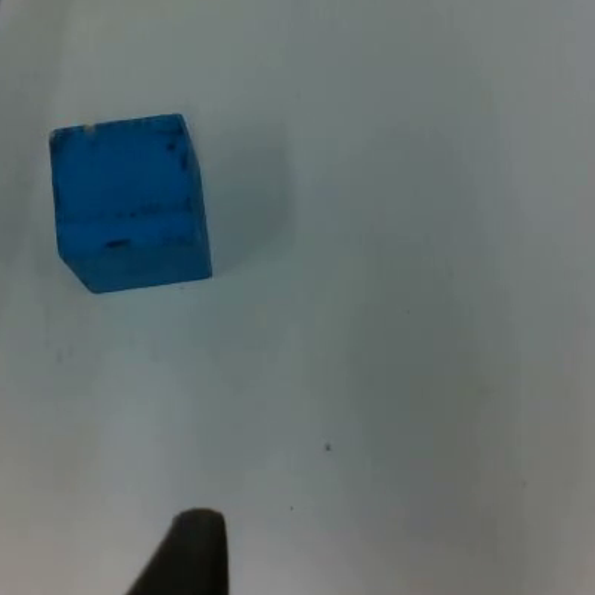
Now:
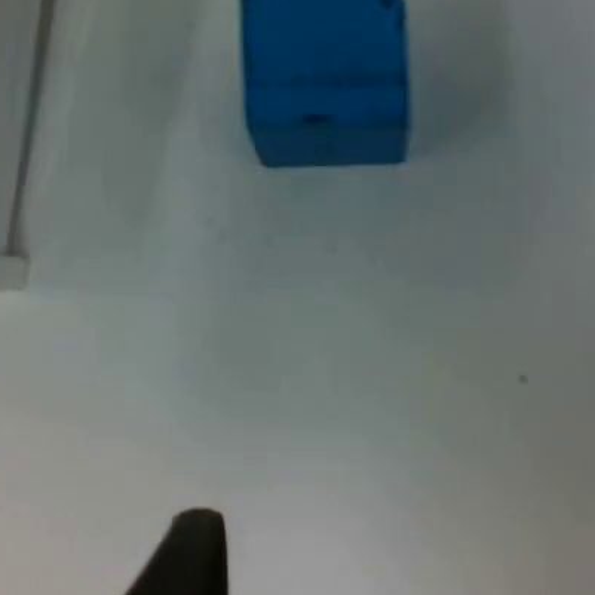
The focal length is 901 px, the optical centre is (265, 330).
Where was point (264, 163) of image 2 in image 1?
[92, 290]
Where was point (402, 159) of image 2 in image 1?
[210, 274]
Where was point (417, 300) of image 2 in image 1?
[237, 394]
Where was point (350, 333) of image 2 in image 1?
[182, 429]
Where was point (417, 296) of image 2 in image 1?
[237, 390]
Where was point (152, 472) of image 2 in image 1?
[8, 580]
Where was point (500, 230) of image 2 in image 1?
[301, 327]
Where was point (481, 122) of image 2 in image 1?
[275, 241]
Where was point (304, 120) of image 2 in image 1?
[110, 246]
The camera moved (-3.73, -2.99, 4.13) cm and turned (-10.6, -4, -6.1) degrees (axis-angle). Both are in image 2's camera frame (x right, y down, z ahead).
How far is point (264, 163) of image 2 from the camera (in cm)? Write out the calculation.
Match in image 1: (92, 290)
Lens distortion: small
Corrected for the turn = (92, 290) rotated by (10.6, 4, 6.1) degrees = (167, 106)
Parallax in x = 167 − 264 = -97 px
Pixels from centre = 167 − 265 = -98 px
Depth = (focal length × move right − pixels from centre × move ahead) / parallax = (901 × (-3.73) − (-98) × 4.13) / (-97) = (-3360.73 − (-404.74)) / (-97) = -2955.99 / (-97) = 30.5 cm
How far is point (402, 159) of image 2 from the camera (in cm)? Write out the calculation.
Match in image 1: (210, 274)
Lens distortion: small
Corrected for the turn = (210, 274) rotated by (10.6, 4, 6.1) degrees = (288, 101)
Parallax in x = 288 − 402 = -114 px
Pixels from centre = 288 − 265 = 23 px
Depth = (focal length × move right − pixels from centre × move ahead) / parallax = (901 × (-3.73) − 23 × 4.13) / (-114) = (-3360.73 − 94.99) / (-114) = -3455.72 / (-114) = 30.3 cm
